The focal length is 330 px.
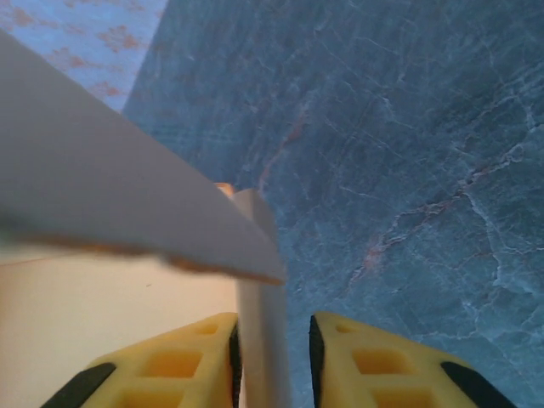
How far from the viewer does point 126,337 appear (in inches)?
5.13

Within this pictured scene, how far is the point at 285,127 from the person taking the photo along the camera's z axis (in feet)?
0.779

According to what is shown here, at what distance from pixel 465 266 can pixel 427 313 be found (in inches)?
1.23

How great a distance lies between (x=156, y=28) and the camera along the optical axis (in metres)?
0.443

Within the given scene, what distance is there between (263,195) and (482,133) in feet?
0.535

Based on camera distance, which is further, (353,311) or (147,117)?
(147,117)

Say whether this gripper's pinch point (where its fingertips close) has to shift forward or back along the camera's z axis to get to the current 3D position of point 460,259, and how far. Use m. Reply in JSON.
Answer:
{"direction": "forward", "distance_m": 0.052}

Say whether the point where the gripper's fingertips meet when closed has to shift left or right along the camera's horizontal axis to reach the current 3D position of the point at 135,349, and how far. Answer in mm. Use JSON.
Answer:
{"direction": "left", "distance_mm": 29}

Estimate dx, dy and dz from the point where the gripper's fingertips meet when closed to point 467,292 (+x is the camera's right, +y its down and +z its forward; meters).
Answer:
(0.083, 0.005, 0.051)

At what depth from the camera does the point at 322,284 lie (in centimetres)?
21.7

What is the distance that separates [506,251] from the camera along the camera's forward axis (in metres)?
0.131

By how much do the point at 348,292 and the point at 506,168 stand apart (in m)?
0.108

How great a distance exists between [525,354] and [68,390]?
15.3 centimetres

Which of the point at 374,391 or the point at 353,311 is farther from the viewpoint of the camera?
the point at 353,311

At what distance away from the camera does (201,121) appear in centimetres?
35.0

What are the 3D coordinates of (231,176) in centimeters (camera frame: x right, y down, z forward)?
(-4.0, -2.3, 30.4)

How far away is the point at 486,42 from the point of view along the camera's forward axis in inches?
5.16

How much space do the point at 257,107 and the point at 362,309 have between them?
0.551ft

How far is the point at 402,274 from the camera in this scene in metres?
0.169

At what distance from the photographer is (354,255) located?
0.193 m

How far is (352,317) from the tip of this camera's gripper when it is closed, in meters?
0.120

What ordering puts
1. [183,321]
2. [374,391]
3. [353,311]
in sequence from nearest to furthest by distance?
[374,391] → [183,321] → [353,311]

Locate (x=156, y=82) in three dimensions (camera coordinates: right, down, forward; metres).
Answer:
(-0.164, -0.165, 0.457)

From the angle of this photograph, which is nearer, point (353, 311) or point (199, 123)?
point (353, 311)

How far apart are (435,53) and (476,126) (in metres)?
0.039

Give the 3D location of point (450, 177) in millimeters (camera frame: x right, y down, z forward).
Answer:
(78, -11, 146)

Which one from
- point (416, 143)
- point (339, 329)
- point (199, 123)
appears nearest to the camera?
point (339, 329)
